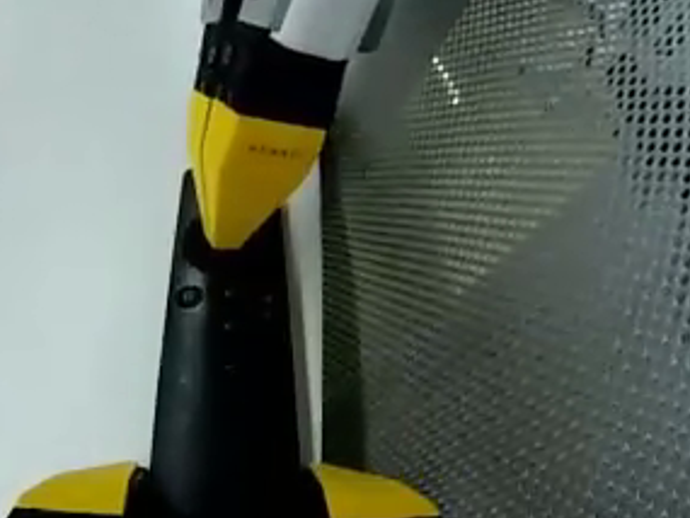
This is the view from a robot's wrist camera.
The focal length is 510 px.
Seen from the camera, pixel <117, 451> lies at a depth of 12.6 cm.
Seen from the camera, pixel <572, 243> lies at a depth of 13.1 cm.
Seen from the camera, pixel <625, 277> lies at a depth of 11.4 cm.
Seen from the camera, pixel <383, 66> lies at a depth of 22.1 cm.
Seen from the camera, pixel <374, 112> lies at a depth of 21.8 cm.
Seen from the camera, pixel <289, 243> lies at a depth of 18.9 cm.
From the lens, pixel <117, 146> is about 21.7 cm away.
